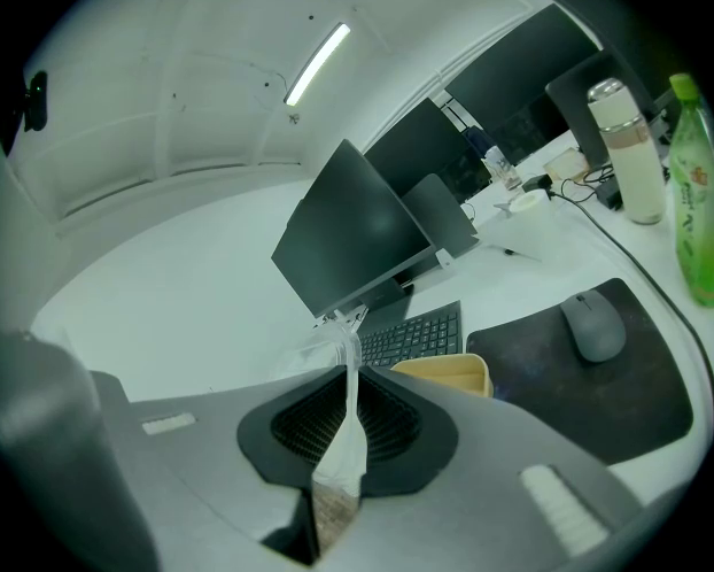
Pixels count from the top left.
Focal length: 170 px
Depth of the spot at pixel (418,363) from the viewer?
24.5 centimetres.
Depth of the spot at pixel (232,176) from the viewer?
197.0 centimetres.
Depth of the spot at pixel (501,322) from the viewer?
22.8 centimetres.
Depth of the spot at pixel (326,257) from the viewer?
50.4 centimetres.
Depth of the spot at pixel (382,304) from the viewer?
60.2 centimetres.
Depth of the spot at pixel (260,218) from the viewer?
194.1 centimetres.
